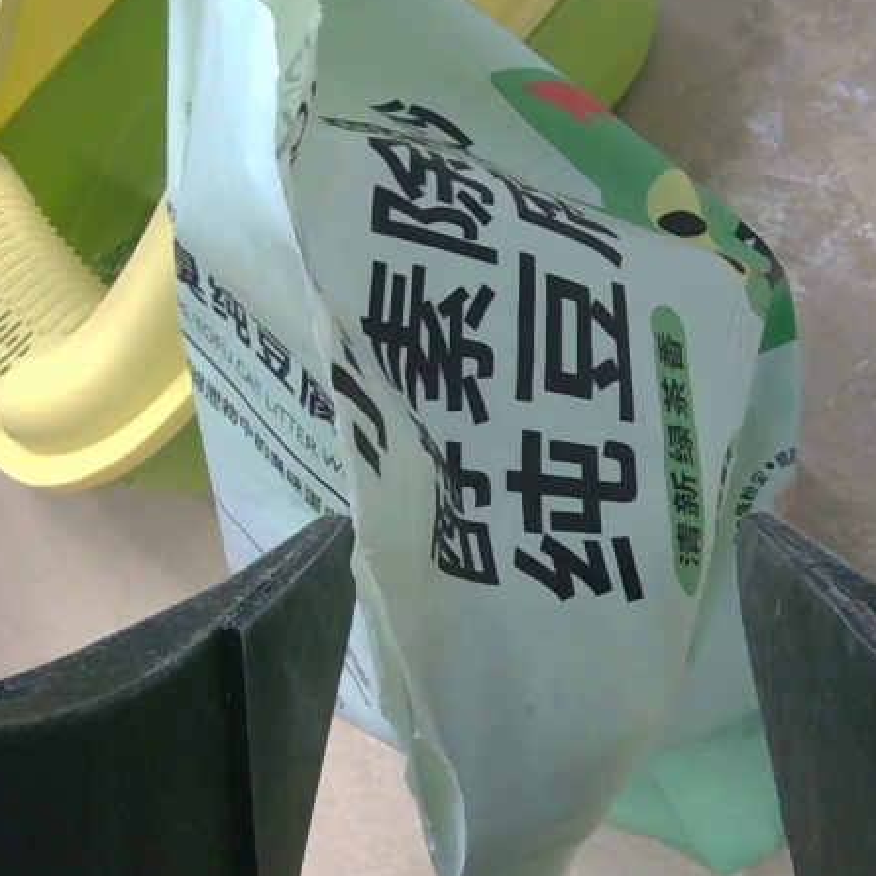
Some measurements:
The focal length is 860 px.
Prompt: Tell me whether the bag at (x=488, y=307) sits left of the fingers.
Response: yes

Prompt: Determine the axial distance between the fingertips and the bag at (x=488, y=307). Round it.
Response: 3 centimeters.

